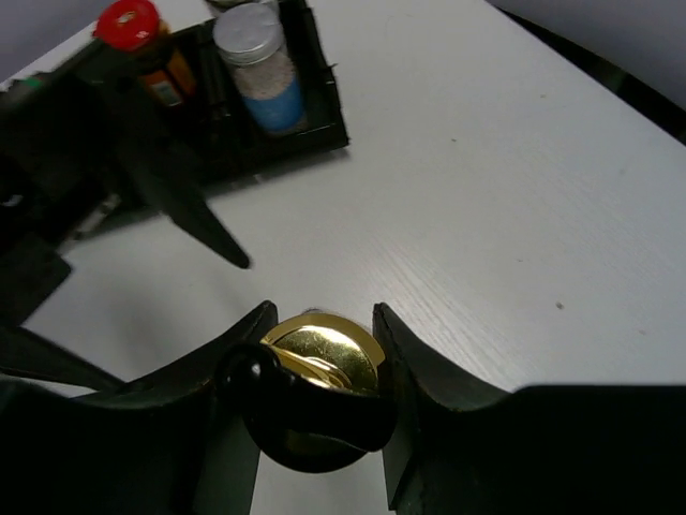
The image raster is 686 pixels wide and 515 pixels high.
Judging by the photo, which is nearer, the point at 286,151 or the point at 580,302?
the point at 580,302

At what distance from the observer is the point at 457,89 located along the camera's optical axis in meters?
0.489

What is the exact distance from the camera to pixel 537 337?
390mm

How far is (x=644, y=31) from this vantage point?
1.413 ft

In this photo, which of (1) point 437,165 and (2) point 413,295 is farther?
(1) point 437,165

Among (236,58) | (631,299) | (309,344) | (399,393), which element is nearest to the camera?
(399,393)

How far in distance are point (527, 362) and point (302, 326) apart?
0.336 m

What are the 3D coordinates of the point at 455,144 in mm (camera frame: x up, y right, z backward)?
(133, 124, -466)

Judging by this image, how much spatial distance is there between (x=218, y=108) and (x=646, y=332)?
46.5cm

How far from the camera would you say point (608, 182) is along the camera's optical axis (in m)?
0.428

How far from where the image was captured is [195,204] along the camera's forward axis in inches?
8.74

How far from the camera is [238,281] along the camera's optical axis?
450 mm

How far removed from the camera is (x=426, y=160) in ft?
1.526

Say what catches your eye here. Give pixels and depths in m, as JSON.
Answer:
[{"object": "gold-spouted bottle", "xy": [322, 352], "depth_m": 0.106}]

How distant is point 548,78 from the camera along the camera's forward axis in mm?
476

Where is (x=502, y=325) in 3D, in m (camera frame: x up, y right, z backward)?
(-0.059, 0.151, -0.398)

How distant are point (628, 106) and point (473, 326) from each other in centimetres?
30.2

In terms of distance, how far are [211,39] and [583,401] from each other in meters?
0.524
